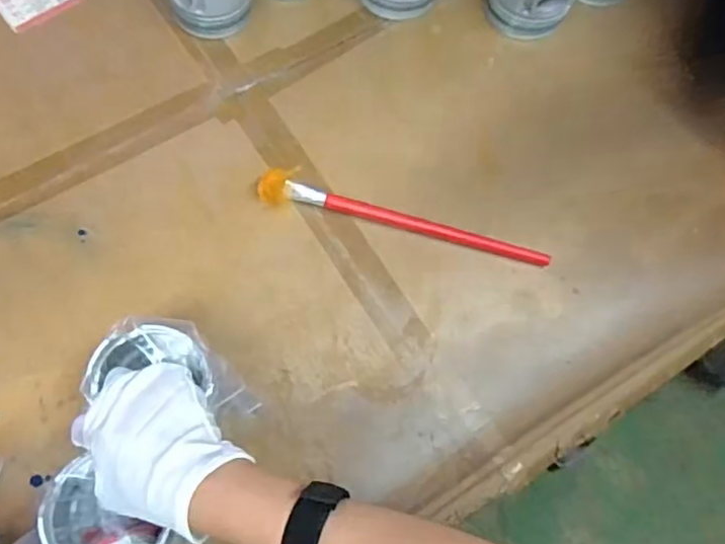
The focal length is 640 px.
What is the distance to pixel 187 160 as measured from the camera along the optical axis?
2.063 ft

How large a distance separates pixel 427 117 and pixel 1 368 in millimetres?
504

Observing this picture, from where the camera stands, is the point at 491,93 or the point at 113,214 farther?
the point at 491,93

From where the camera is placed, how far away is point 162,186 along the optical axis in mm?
615

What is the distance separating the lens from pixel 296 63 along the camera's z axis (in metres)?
0.693

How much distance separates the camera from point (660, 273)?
65.9cm

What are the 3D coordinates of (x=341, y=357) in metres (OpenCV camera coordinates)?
(-0.023, 0.078, 0.588)

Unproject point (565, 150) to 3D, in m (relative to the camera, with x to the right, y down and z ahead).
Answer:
(0.212, -0.131, 0.719)

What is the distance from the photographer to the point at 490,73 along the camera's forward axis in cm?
76.5

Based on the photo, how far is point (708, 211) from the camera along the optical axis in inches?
27.01

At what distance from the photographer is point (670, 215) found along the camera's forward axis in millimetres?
687

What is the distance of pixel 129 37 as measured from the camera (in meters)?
0.676

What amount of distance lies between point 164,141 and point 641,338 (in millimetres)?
501

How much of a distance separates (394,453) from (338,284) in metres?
0.162

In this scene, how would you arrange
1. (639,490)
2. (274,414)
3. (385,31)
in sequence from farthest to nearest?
(639,490) > (385,31) > (274,414)

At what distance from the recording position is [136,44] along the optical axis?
2.216 ft

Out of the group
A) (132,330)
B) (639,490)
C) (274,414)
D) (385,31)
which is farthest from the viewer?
(639,490)

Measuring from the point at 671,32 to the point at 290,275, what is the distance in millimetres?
527

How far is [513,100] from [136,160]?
16.72 inches

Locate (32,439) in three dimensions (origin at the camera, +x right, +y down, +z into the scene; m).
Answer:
(-0.287, 0.145, 0.519)

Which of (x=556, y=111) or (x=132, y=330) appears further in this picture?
(x=556, y=111)

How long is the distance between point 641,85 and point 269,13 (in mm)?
423

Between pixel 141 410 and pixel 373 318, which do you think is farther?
pixel 373 318
